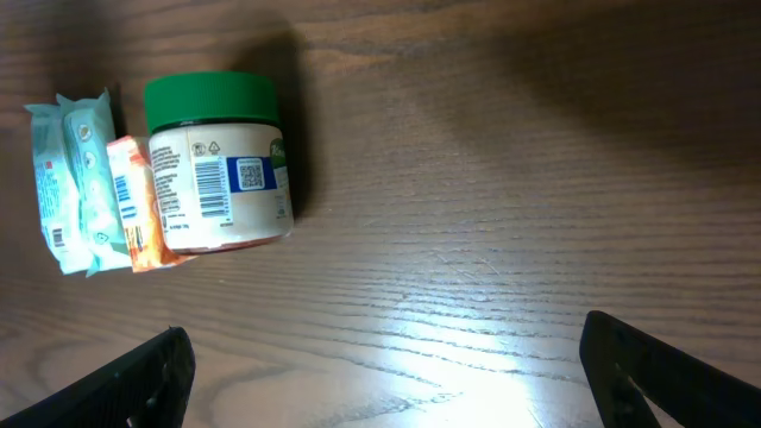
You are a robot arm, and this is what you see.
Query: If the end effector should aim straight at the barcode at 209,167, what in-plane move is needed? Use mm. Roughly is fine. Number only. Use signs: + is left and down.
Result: 77, -17
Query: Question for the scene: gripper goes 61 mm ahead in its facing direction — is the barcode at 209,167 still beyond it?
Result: yes
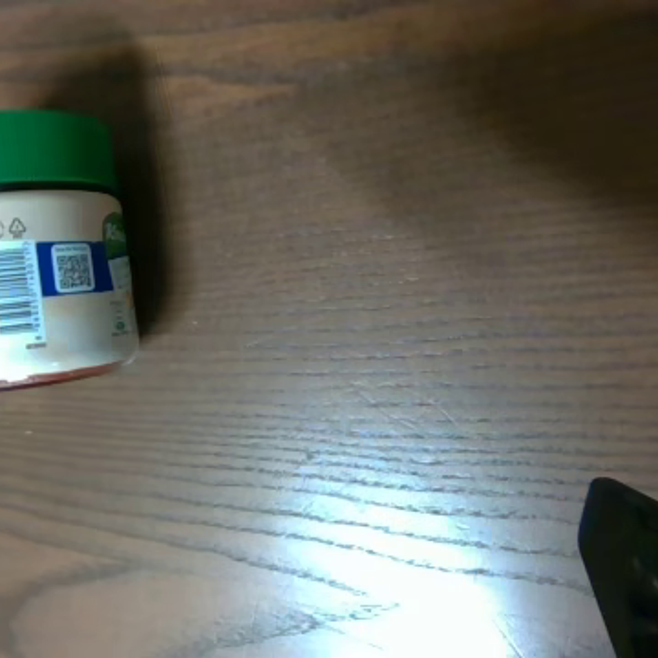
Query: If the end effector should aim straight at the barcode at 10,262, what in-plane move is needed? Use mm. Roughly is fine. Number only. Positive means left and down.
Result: 77, -15
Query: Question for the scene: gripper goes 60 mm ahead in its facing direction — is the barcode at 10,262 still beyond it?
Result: yes
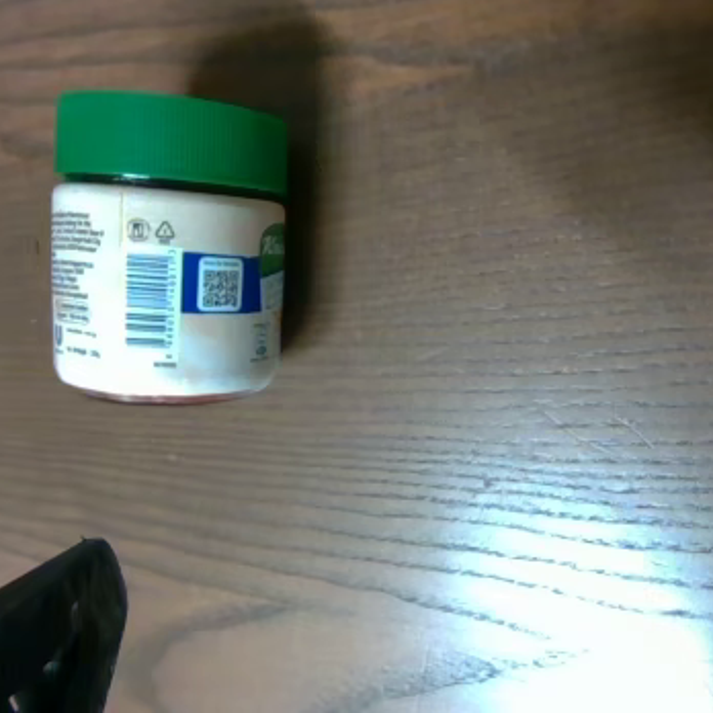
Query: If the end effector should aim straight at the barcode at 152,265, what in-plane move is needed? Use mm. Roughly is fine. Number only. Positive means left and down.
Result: 77, -16
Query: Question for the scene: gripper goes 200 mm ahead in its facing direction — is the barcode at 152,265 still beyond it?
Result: no
